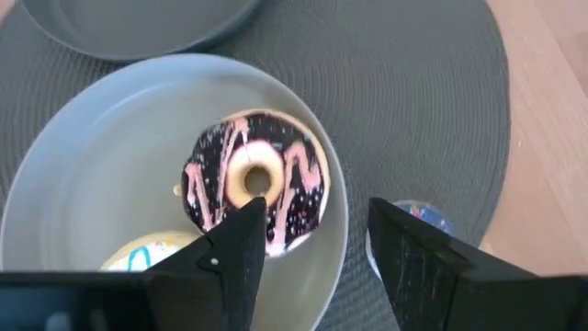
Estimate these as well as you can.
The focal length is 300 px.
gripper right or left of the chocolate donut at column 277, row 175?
right

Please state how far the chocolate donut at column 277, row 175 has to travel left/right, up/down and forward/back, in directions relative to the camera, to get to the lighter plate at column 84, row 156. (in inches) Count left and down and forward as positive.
+5.1, -0.4, +1.4

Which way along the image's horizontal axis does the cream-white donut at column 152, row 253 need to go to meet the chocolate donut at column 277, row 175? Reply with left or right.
right

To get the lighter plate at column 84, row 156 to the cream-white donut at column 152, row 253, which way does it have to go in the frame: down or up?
down

